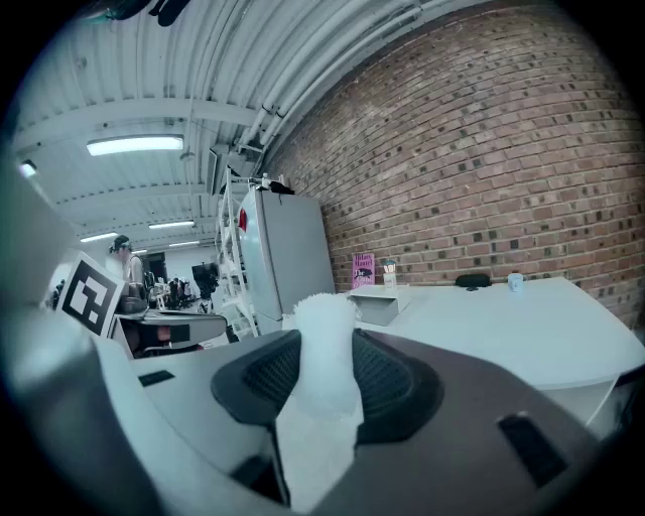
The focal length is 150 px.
ok so the spot at [464, 254] and the spot at [275, 380], which one is further away from the camera in this shot
Format: JSON
Answer: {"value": "spot at [464, 254]"}
ok so the spot at [211, 131] and the spot at [200, 205], which one is further away from the camera in this shot
Format: JSON
Answer: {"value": "spot at [200, 205]"}
ok so the spot at [385, 372] and the spot at [343, 374], which one is further away from the camera in this shot
Format: JSON
Answer: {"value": "spot at [343, 374]"}
Range to the spot at [296, 116]? In centimetres, please. A rough figure will do. Format: JSON
Answer: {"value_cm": 142}
Give me the direct distance from the spot at [343, 374] to the spot at [296, 116]. In centimetres, please. A rough figure will do. Format: JSON
Answer: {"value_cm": 221}
I need the actual distance from the spot at [275, 380] to the spot at [211, 131], not the on-screen one. In centimetres, please. A rough figure will do. Format: JSON
Answer: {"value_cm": 275}
Please determine how far apart the spot at [464, 254] and the spot at [385, 372] are. In centimetres, please. A rough figure will do. Format: JSON
Answer: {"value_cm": 86}
